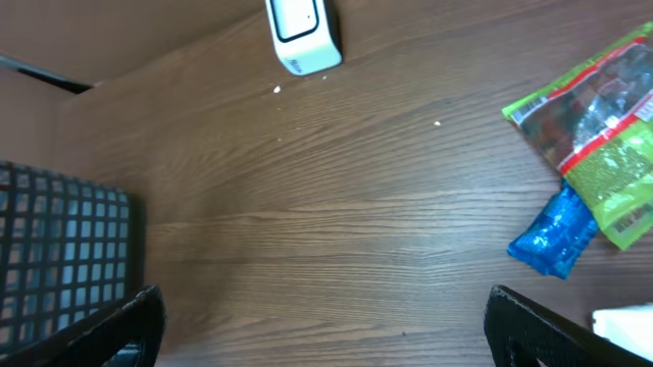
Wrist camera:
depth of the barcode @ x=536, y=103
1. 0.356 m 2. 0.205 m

1. 0.356 m

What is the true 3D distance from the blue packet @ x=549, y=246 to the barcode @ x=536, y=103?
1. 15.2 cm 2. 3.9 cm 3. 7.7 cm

1. 15.2 cm

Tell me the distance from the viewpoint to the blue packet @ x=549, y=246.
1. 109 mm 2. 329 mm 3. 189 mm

2. 329 mm

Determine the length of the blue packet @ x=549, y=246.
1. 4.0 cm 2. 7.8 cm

2. 7.8 cm

